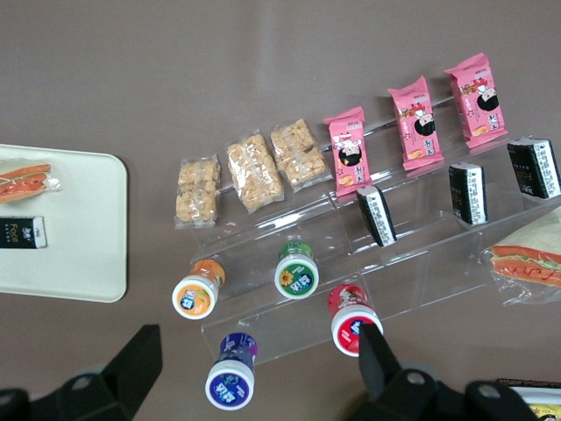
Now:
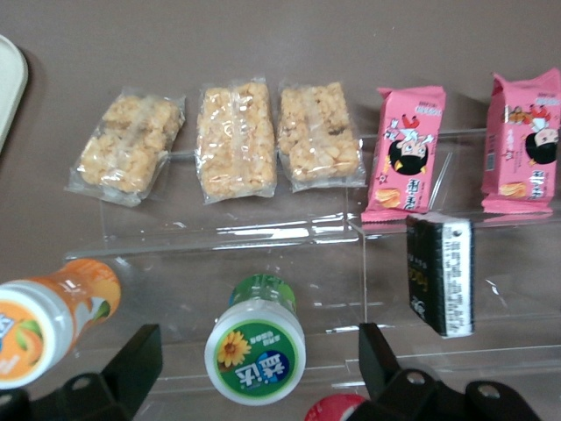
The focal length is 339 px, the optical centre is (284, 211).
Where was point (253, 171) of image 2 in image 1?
[269, 188]
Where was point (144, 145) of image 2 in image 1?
[206, 192]
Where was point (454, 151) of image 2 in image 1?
[385, 132]
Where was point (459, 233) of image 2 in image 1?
[375, 198]
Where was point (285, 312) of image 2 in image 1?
[303, 257]
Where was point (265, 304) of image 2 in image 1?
[294, 256]
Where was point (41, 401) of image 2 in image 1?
on the gripper
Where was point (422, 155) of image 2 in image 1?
[358, 152]
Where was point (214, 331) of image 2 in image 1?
[276, 273]
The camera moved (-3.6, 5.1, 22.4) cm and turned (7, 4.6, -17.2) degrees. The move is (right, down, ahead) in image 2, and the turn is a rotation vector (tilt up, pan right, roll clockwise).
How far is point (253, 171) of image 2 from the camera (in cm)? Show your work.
Match in image 1: (269, 188)
Lens distortion: small
With the camera's turn undone = (269, 188) rotated by (-7, -4.6, 17.2) degrees = (243, 221)
Disparity in y = 221 - 171 = 50 px
Pixels from centre = 221 - 211 = 10 px
Depth = (focal length * move down - pixels from centre * move ahead) / disparity = (339 * 5.1 - 10 * 22.4) / 50 = (1728.9 - 224) / 50 = 1504.9 / 50 = 30.1 cm
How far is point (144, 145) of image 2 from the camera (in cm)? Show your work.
Match in image 1: (206, 192)
Lens distortion: small
With the camera's turn undone = (206, 192) rotated by (-7, -4.6, 17.2) degrees = (181, 206)
Disparity in y = 206 - 145 = 61 px
Pixels from centre = 206 - 211 = -5 px
Depth = (focal length * move down - pixels from centre * move ahead) / disparity = (339 * 5.1 - (-5) * 22.4) / 61 = (1728.9 - (-112)) / 61 = 1840.9 / 61 = 30.2 cm
